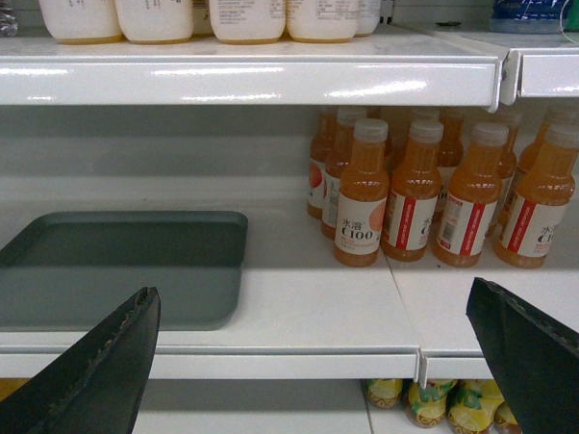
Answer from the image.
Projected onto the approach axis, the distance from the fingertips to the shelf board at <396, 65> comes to 0.207 m.
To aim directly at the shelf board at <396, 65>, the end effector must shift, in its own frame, up.
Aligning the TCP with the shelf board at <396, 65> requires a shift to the right.
